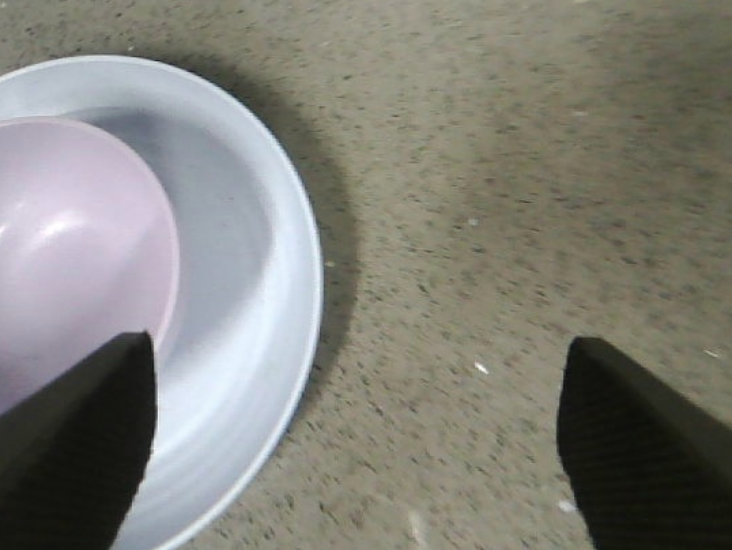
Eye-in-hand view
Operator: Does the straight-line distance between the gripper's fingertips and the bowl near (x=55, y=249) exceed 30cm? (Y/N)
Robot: N
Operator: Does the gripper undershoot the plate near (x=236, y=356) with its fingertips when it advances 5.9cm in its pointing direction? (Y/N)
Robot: Y
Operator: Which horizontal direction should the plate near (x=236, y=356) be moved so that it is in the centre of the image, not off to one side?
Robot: right
